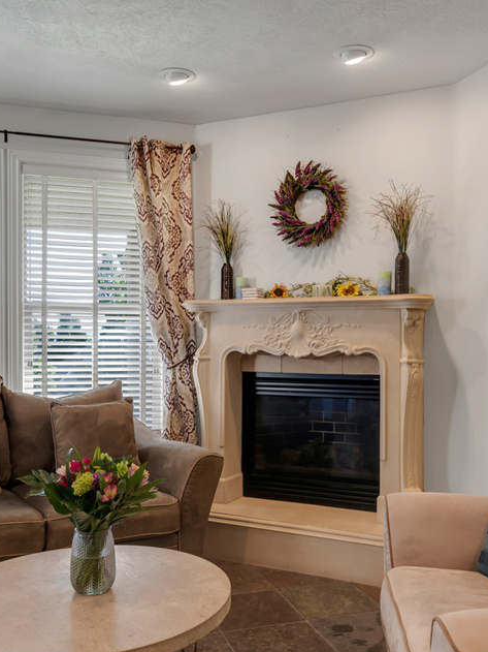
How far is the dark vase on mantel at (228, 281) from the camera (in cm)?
405.9
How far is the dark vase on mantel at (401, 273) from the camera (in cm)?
353.1
